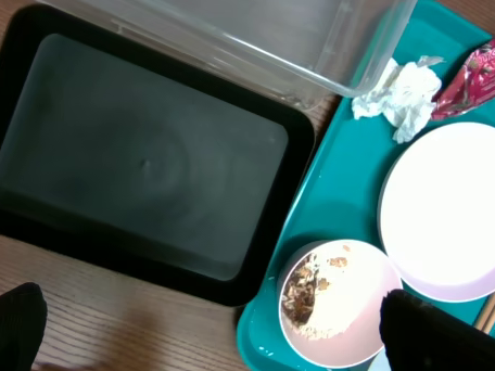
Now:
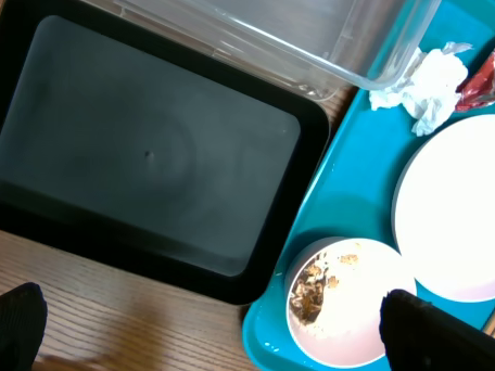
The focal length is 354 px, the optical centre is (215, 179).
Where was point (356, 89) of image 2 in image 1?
[339, 99]
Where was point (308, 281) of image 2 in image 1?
[300, 283]
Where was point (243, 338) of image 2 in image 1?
[238, 343]
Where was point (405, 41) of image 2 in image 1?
[380, 54]
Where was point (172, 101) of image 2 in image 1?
[166, 112]
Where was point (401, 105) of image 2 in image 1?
[381, 115]
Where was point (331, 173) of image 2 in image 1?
[319, 179]
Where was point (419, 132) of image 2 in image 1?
[400, 140]
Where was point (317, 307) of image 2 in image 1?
[309, 308]
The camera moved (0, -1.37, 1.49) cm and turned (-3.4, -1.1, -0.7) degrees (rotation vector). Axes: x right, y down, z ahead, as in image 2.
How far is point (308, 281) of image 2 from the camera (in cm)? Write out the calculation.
Match in image 1: (300, 283)
Lens distortion: small
Without the rotation = (300, 283) rotated by (3.4, 1.1, 0.7) degrees = (305, 262)
Shift in y = 262 - 281 = -19 px
Pixels from centre = 262 - 179 = 83 px
Depth = (focal length * move down - pixels from centre * move ahead) / shift = (354 * (-1.37) - 83 * 1.49) / (-19) = (-484.98 - 123.67) / (-19) = -608.65 / (-19) = 32.0 cm
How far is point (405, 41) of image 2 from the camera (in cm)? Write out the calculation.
Match in image 1: (380, 54)
Lens distortion: small
Without the rotation = (380, 54) rotated by (3.4, 1.1, 0.7) degrees = (394, 31)
Shift in x = 394 - 405 = -11 px
Pixels from centre = 394 - 215 = 179 px
Depth = (focal length * move right - pixels from centre * move ahead) / shift = (354 * 0 - 179 * 1.49) / (-11) = (0 - 266.71) / (-11) = -266.71 / (-11) = 24.2 cm
